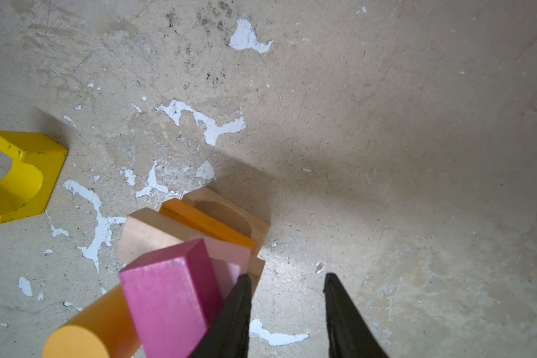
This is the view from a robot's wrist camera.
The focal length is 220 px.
With pixel x increasing to the right, is the magenta block at (168, 293)'s x-coordinate minus the image centre's x negative or positive? -> negative
If only the magenta block at (168, 293) can be moved, which way, right or left, should it go in the camera image to line up with the gripper? -> right
